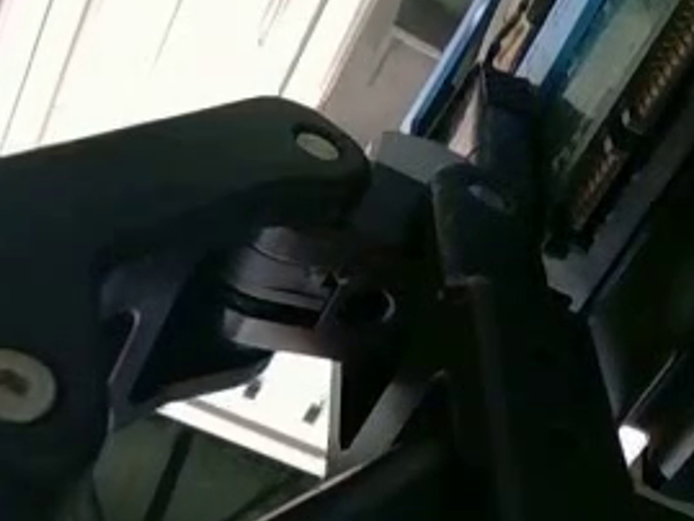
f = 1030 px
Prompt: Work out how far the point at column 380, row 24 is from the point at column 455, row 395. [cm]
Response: About 44.1 centimetres, straight-line.

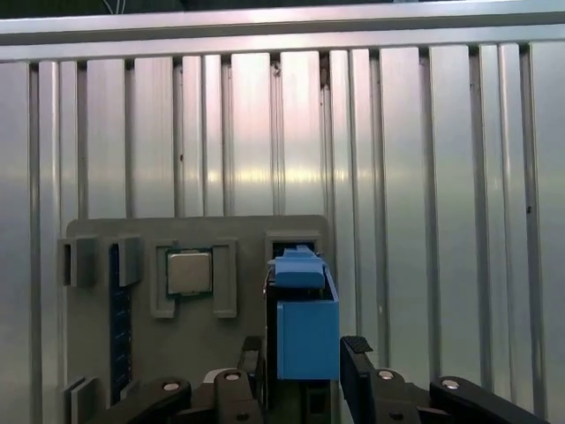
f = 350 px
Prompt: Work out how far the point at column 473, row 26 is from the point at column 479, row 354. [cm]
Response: About 26.3 centimetres, straight-line.

